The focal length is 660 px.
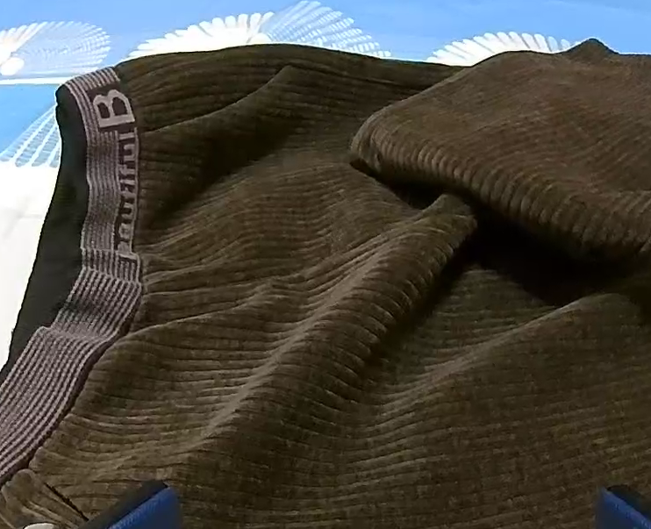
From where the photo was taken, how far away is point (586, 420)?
0.322 metres

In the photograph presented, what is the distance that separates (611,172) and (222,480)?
32.3 centimetres

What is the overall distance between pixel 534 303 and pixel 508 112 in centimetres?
15.0

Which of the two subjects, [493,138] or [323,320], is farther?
[493,138]

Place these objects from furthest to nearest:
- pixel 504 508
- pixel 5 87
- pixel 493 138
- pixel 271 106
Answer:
pixel 5 87
pixel 271 106
pixel 493 138
pixel 504 508

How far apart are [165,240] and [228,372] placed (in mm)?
136

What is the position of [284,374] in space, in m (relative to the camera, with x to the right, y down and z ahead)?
(-0.022, 0.057, 0.339)

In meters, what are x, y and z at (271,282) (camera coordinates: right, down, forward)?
(-0.035, 0.011, 0.425)

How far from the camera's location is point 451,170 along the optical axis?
425mm

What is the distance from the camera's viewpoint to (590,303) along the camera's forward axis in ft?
1.191

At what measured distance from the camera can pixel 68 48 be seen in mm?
734

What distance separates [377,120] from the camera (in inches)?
19.53

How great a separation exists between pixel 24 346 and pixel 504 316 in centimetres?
31.5

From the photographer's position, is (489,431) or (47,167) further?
(47,167)

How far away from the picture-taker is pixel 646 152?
430 millimetres

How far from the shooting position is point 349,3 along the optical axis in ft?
2.542

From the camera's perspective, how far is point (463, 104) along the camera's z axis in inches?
19.19

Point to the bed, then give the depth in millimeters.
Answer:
(585, 0), 803 millimeters
